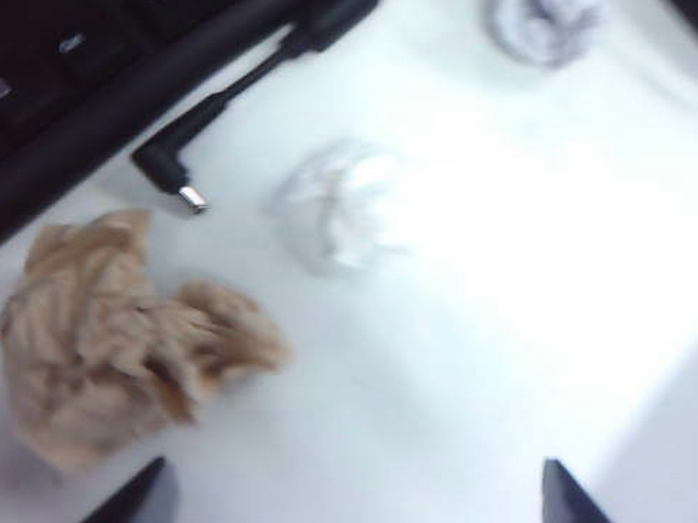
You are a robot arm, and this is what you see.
would 0.08 m of forward travel leave the gripper short of the tan ball

no

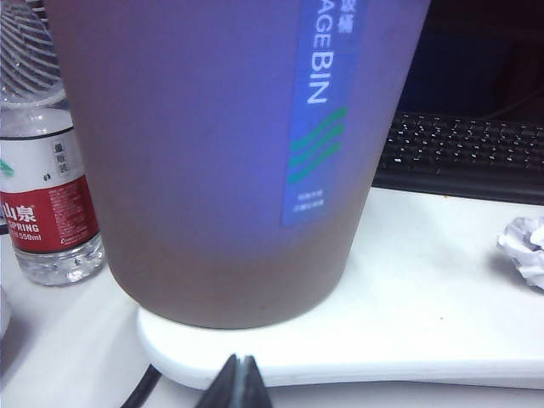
would 0.05 m of forward travel leave the gripper short of the trash can at 222,162

yes

